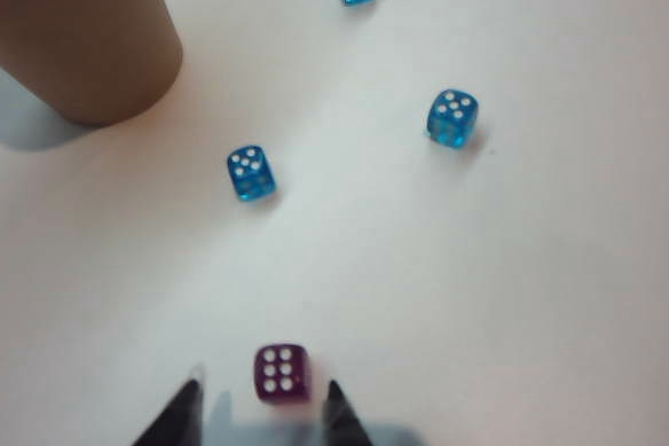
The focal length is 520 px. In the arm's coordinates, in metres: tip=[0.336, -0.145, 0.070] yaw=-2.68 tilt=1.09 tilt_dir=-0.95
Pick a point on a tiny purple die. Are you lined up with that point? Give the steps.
Tiny purple die: pixel (281, 374)
Going straight down, the gripper lands at: (314, 431)
Gap right in the picture ~ -0.004 m
Gap up in the picture ~ 0.010 m
Picture right, in the arm's axes = (cos(yaw), sin(yaw)) = (cos(-2.68), sin(-2.68)) = (-0.895, -0.445)
Picture up, in the arm's axes = (-sin(yaw), cos(yaw)) = (0.445, -0.895)
Move = gap right * picture right + gap up * picture up = -0.004 * (-0.895, -0.445) + 0.010 * (0.445, -0.895) = (0.008, -0.007) m
Goal = tip + move = (0.336, -0.145) + (0.008, -0.007) = (0.344, -0.152) m
Distance to move = sqrt(0.008**2 + (-0.007)**2) = 0.011 m
Lined up (within 0.02 m)? 0.011 < 0.02, so yes
